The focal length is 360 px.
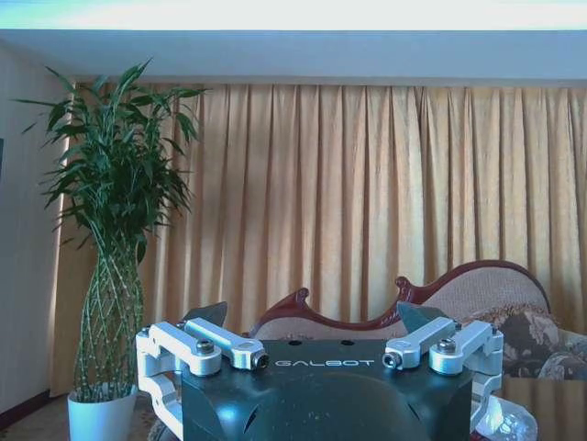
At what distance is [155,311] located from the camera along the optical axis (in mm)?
2566

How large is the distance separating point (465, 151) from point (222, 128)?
1.802m

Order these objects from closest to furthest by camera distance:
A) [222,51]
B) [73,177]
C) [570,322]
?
[73,177] < [222,51] < [570,322]

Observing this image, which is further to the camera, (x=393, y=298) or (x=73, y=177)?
(x=393, y=298)

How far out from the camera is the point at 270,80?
263.0 cm

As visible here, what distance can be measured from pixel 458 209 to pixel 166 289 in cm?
218.7

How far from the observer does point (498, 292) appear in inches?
75.82

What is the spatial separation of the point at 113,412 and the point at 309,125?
84.58 inches

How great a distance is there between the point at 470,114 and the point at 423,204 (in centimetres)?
79.2

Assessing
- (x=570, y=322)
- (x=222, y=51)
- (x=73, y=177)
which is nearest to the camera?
(x=73, y=177)

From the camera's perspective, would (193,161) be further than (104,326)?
Yes

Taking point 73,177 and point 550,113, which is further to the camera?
point 550,113

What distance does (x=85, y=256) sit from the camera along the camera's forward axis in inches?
103.18

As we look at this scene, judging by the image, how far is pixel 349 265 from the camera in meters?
2.574

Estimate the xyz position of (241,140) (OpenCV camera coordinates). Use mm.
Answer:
(-393, -633, 2671)

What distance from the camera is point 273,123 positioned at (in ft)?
8.789

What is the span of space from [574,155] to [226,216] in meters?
2.578

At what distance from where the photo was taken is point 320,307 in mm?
2570

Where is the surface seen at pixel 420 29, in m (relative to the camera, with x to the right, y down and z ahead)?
(0.649, -1.010, 1.847)

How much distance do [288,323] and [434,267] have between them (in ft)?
3.987

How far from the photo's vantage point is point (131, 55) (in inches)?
87.42

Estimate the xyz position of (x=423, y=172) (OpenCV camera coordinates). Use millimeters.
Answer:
(927, -386, 2600)

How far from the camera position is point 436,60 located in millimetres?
2173
